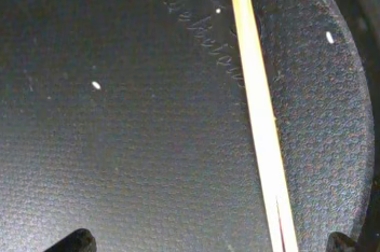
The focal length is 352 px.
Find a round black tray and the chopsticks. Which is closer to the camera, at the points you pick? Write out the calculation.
Round black tray: pixel (82, 144), depth ≈ 24.1 cm
Chopsticks: pixel (256, 101), depth ≈ 19.3 cm
Compare the depths: 19.3 < 24.1
Answer: chopsticks
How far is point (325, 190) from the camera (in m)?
0.19
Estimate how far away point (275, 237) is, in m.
0.20
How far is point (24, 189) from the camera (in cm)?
26.5
